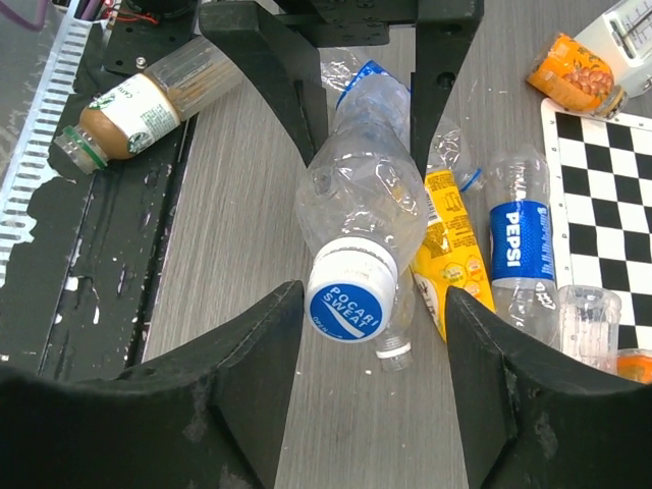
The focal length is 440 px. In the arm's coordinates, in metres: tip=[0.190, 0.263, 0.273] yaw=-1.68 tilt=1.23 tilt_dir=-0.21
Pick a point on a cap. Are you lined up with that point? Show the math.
Cap: pixel (355, 270)
Spot straight below the gripper: (371, 295)
Offset right in the image ≈ -0.008 m
Offset up in the image ≈ 0.006 m
Image right, in the arm's axes = (cos(yaw), sin(yaw)) = (cos(-1.68), sin(-1.68)) = (-0.109, -0.994)
Image up, in the arm's axes = (-sin(yaw), cos(yaw)) = (0.994, -0.109)
Move = offset right × image right + offset up × image up = -0.008 × (-0.109, -0.994) + 0.006 × (0.994, -0.109) = (0.007, 0.007) m
New position = tip + move = (0.190, 0.263) + (0.007, 0.007) = (0.197, 0.270) m
Distance to move = √(0.007² + 0.007²) = 0.010 m
Lined up (within 0.02 m)? 0.010 < 0.02, so yes
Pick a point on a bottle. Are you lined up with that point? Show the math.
Bottle: pixel (142, 109)
Spot straight below the gripper: (371, 295)
Offset right in the image ≈ -0.148 m
Offset up in the image ≈ 0.198 m
Image right, in the arm's axes = (cos(yaw), sin(yaw)) = (cos(-1.68), sin(-1.68)) = (-0.109, -0.994)
Image up, in the arm's axes = (-sin(yaw), cos(yaw)) = (0.994, -0.109)
Move = offset right × image right + offset up × image up = -0.148 × (-0.109, -0.994) + 0.198 × (0.994, -0.109) = (0.213, 0.126) m
New position = tip + move = (0.190, 0.263) + (0.213, 0.126) = (0.403, 0.389) m
Distance to move = √(0.213² + 0.126²) = 0.247 m
Lined up (within 0.02 m)? 0.247 ≥ 0.02, so no
